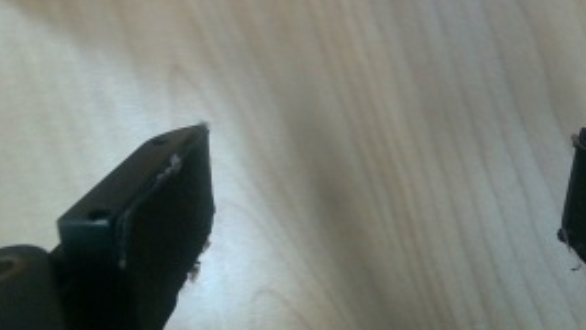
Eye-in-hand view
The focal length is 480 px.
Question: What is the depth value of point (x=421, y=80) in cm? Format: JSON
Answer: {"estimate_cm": 15.2}

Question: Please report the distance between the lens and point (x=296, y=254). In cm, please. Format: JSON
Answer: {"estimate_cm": 15.6}

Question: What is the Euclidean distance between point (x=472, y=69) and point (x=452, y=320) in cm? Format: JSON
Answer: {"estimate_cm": 8.3}

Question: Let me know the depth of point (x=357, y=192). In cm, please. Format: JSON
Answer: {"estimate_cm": 15.4}

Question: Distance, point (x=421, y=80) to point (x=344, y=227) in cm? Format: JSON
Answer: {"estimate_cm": 5.4}

